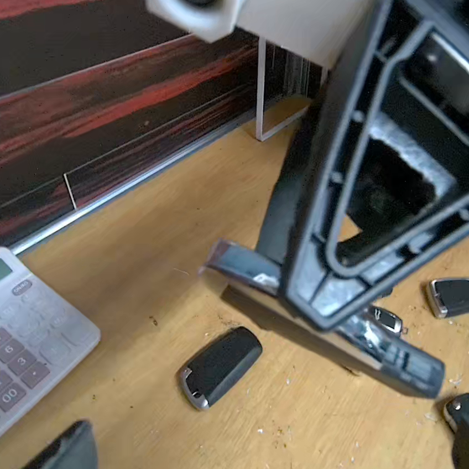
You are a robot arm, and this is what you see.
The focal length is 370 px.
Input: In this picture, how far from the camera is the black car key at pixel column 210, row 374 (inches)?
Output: 13
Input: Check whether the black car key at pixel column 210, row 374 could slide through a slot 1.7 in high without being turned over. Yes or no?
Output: Yes.
